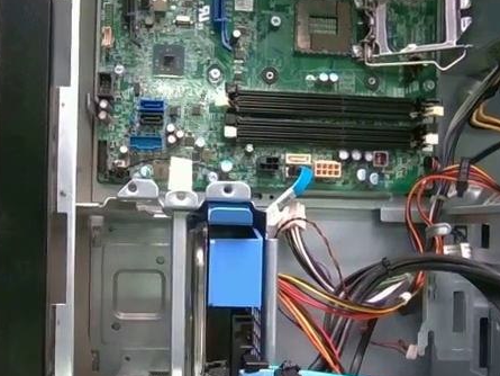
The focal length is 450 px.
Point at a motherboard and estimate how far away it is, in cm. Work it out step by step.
Pixel: (234, 72)
Endpoints: (98, 68), (435, 71)
Apparent size = √((435 - 98)² + (71 - 68)²) = 337 px
True size ≈ 24.3 cm
Distance = focal length · true size / apparent size = 450 · 24.3 / 337 = 32.4 cm
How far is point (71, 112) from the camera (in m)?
0.157
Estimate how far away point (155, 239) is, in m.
0.321
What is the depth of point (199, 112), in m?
0.309
